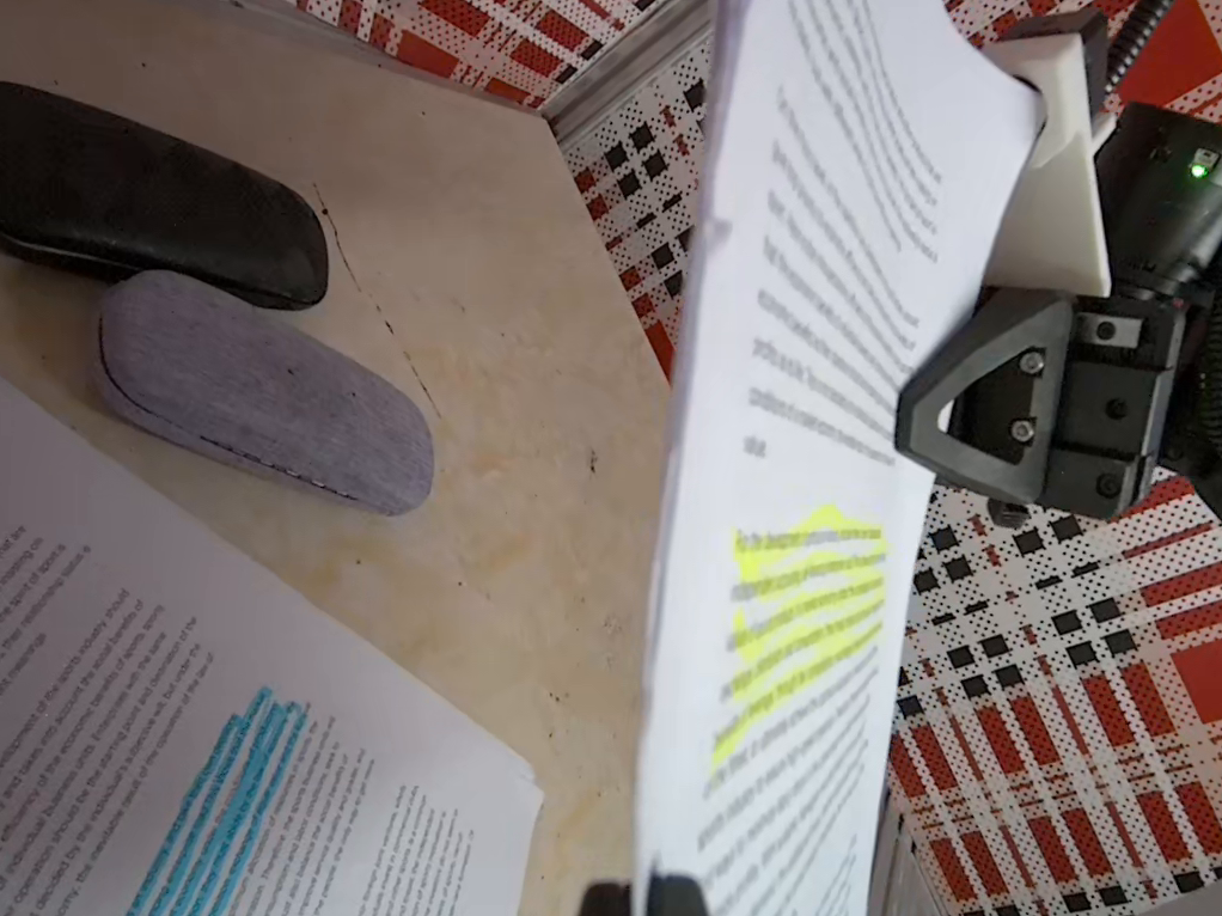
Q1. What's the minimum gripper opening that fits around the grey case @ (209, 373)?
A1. The grey case @ (209, 373): about 6.1 centimeters.

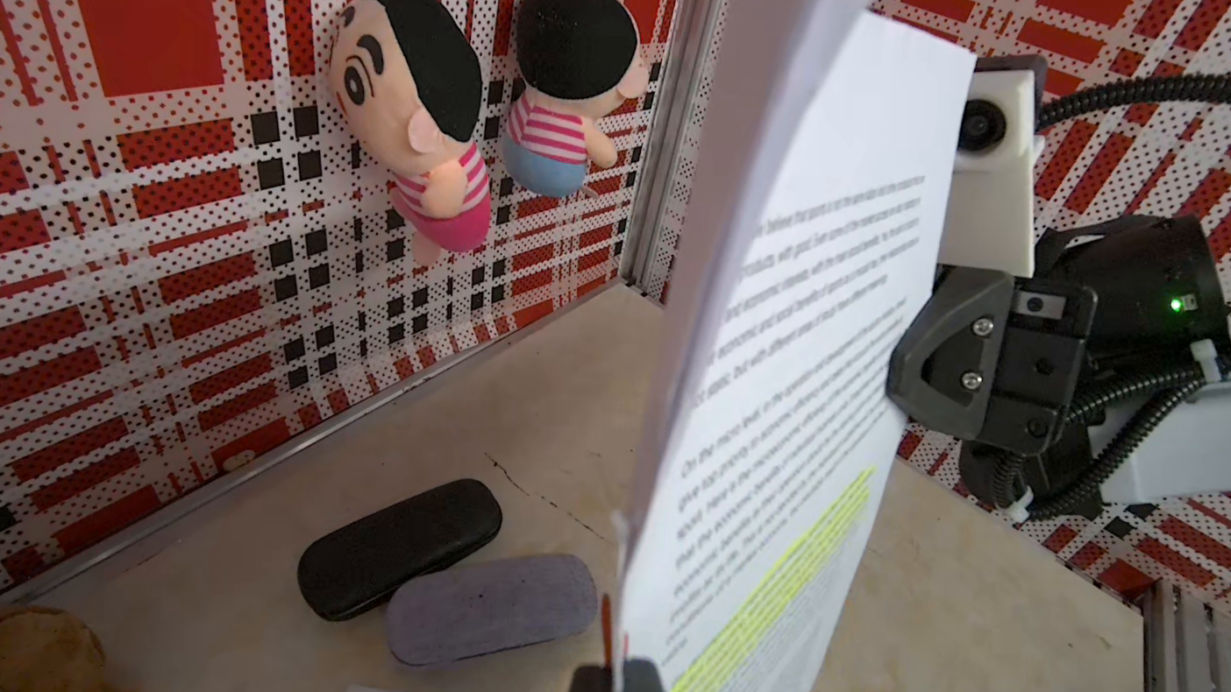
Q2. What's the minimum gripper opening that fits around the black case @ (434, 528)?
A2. The black case @ (434, 528): about 5.8 centimeters.

